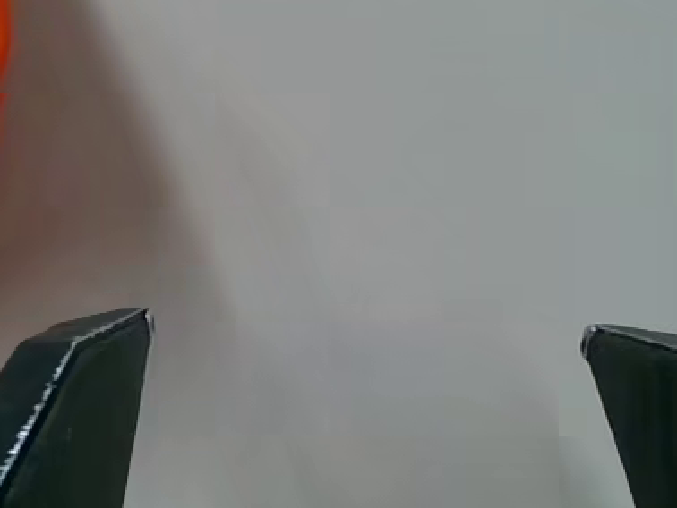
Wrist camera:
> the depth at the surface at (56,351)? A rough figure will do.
7 cm
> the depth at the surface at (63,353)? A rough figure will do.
7 cm
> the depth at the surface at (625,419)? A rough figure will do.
9 cm
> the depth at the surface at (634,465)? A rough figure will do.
9 cm
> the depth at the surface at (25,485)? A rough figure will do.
6 cm
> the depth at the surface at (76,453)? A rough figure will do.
7 cm
